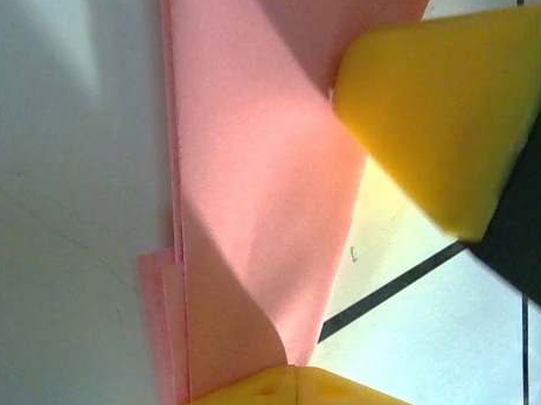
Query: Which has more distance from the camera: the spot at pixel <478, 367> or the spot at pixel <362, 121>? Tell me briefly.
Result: The more distant is the spot at pixel <478, 367>.
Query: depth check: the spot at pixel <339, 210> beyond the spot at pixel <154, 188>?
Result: Yes
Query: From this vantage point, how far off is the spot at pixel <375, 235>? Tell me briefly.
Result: Looks like 10.4 cm.
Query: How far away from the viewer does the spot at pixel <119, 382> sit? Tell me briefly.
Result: I'd estimate 7.3 cm.
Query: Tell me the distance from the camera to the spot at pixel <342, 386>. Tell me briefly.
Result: The spot at pixel <342, 386> sits about 7.9 cm away.
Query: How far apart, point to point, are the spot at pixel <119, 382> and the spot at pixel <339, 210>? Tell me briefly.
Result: I'd say 5.1 cm.
